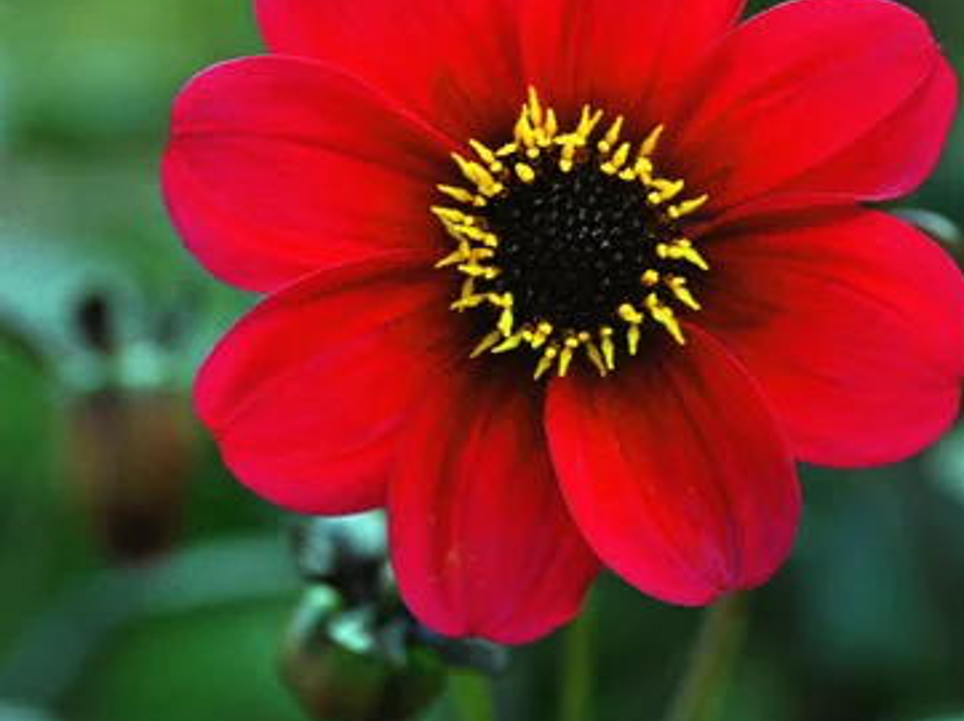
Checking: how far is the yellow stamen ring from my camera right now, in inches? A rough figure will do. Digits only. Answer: 10
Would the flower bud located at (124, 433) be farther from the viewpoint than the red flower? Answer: yes
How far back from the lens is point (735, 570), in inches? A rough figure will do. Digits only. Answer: 9
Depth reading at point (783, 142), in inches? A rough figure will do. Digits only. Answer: 10
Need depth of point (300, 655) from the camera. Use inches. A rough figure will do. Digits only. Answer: 11
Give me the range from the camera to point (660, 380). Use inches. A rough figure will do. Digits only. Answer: 10
